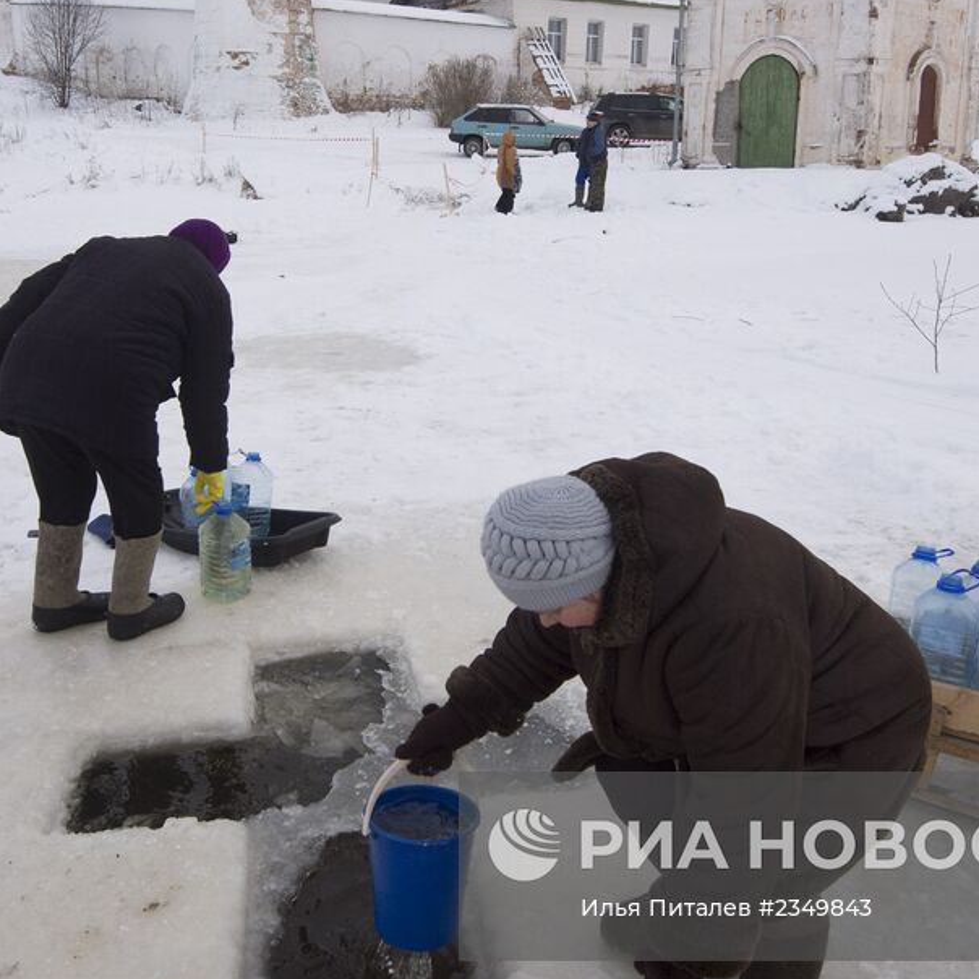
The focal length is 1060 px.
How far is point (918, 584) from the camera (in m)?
3.475
